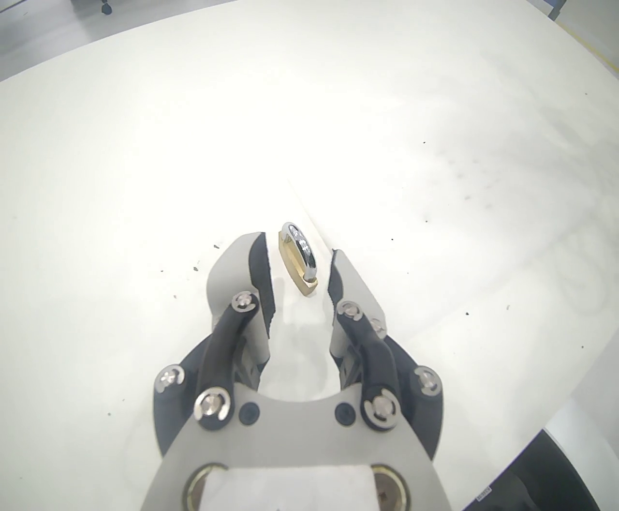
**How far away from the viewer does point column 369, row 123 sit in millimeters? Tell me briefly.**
Maybe 241 mm.

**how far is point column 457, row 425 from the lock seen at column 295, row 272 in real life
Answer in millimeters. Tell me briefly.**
I'd say 162 mm.

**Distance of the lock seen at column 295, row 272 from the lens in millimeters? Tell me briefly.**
163 mm from the camera.

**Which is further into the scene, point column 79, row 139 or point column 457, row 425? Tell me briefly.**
Point column 79, row 139 is further.

